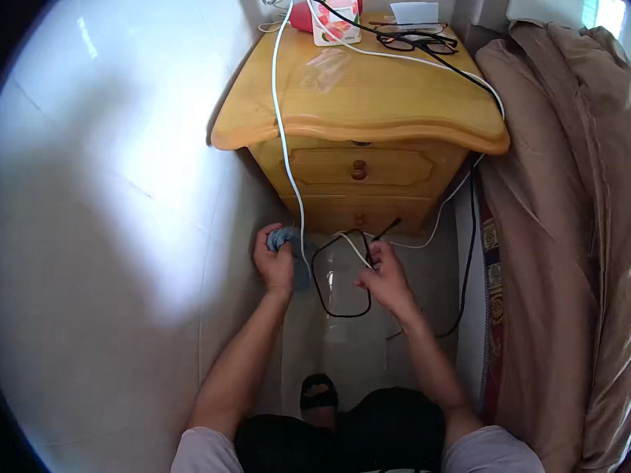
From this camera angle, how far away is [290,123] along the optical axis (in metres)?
0.26

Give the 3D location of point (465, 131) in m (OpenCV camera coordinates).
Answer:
(0.164, -0.121, 0.215)

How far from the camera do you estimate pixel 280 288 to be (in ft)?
1.33

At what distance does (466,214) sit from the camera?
474 millimetres

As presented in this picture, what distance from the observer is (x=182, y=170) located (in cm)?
27.6

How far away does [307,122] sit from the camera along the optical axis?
0.839 feet

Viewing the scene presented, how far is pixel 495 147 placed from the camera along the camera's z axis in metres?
0.21

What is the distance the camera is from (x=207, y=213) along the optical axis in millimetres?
326

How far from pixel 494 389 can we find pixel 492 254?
0.21m

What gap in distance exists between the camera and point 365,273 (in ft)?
1.29

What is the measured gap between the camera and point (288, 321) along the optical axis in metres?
0.67

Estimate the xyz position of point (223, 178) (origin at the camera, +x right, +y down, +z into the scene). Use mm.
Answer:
(-148, -92, 358)

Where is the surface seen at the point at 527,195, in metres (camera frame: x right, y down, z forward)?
(0.242, -0.051, 0.197)

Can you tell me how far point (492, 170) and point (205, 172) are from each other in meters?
0.41

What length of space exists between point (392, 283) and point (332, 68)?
1.044ft
